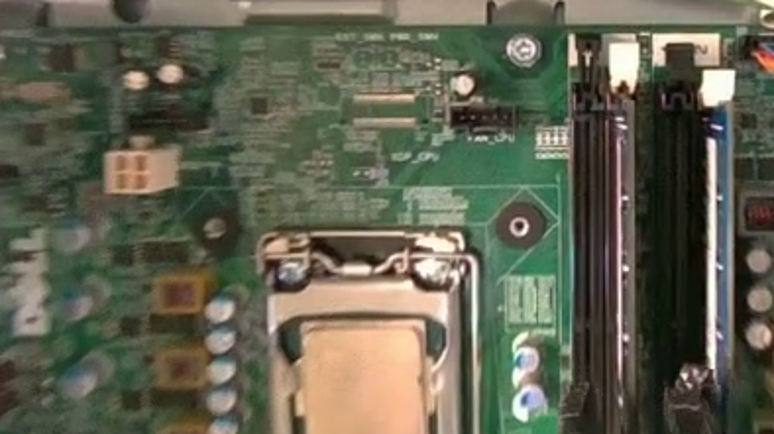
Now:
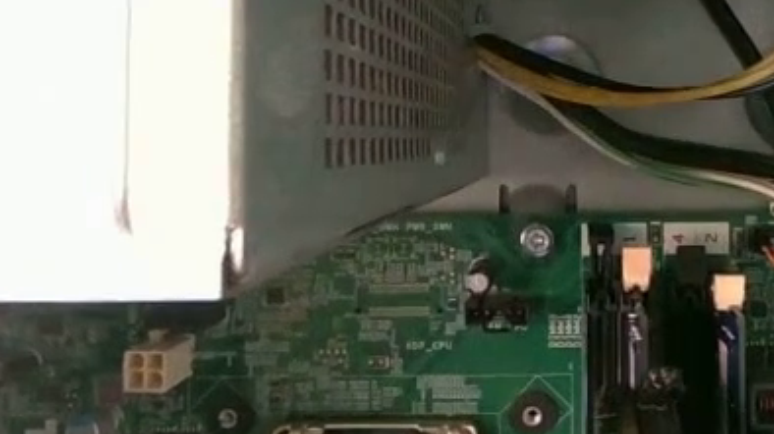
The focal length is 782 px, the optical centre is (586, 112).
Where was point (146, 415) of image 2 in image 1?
[133, 226]
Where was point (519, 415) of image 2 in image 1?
[506, 226]
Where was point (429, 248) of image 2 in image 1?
[414, 58]
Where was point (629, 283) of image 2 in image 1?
[617, 81]
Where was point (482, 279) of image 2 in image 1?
[468, 82]
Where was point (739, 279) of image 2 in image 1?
[729, 75]
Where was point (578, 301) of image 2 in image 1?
[565, 112]
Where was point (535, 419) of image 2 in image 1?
[522, 230]
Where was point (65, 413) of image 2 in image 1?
[52, 222]
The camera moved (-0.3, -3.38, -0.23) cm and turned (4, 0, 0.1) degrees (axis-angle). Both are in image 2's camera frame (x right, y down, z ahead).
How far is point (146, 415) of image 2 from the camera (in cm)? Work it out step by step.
Same point in image 1: (133, 226)
Lens distortion: small
Corrected for the turn = (133, 226) rotated by (-4, 0, -0.1) degrees = (127, 283)
Shift in y = 283 − 415 = -132 px
Pixels from centre = 283 − 112 = 171 px
Depth = (focal length × move down − pixels from centre × move ahead) / shift = (782 × (-3.38) − 171 × (-0.23)) / (-132) = (-2643.16 − (-39.33)) / (-132) = -2603.83 / (-132) = 19.7 cm
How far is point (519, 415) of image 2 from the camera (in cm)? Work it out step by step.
Same point in image 1: (506, 226)
Lens distortion: small
Corrected for the turn = (506, 226) rotated by (-4, 0, -0.1) degrees = (505, 283)
Shift in y = 283 − 415 = -132 px
Pixels from centre = 283 − 112 = 171 px
Depth = (focal length × move down − pixels from centre × move ahead) / shift = (782 × (-3.38) − 171 × (-0.23)) / (-132) = (-2643.16 − (-39.33)) / (-132) = -2603.83 / (-132) = 19.7 cm
